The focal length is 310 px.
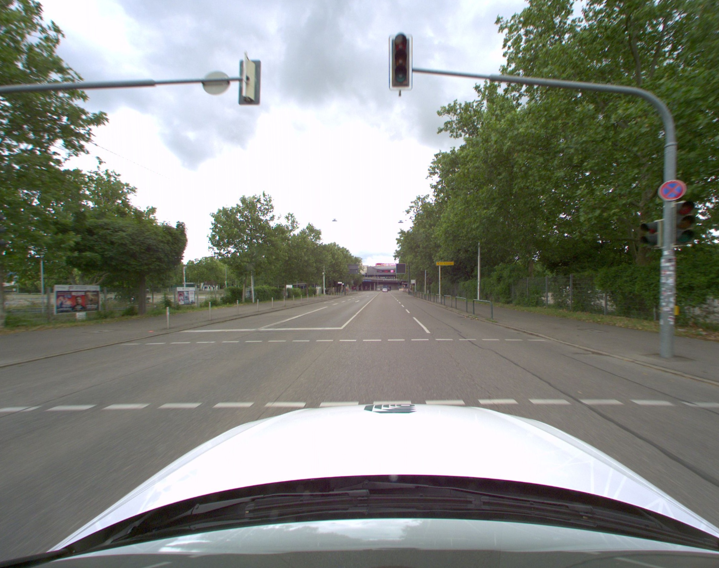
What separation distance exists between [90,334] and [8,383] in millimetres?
6108

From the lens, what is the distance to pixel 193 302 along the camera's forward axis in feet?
75.3

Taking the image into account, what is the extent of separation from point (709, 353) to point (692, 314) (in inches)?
175

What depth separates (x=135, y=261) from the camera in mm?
15385

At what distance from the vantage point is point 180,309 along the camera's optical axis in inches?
836

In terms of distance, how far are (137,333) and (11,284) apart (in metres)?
35.8

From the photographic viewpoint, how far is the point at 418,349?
7.64m

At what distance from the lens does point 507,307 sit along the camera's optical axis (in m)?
20.8

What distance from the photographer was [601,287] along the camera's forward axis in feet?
43.3

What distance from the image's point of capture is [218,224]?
27.0 meters

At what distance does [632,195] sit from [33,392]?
15009 millimetres

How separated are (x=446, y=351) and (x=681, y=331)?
26.0 feet

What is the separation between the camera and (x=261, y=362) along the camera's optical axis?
6699 millimetres

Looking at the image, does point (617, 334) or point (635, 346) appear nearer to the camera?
point (635, 346)

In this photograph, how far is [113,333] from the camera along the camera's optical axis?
11.6m

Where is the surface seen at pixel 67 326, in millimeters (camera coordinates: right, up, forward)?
(-11072, -1615, 12831)

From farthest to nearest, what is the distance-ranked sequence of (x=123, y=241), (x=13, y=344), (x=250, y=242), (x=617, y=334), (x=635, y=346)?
(x=250, y=242) > (x=123, y=241) > (x=13, y=344) > (x=617, y=334) > (x=635, y=346)

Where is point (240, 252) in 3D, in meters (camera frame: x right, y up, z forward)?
(-9.58, 2.51, 26.35)

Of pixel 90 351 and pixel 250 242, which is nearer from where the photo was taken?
pixel 90 351

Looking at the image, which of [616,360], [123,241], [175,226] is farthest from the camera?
[175,226]

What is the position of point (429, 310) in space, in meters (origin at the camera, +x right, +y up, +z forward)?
(4.95, -1.82, 21.05)

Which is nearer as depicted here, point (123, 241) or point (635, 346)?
point (635, 346)

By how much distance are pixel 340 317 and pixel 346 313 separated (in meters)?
2.60
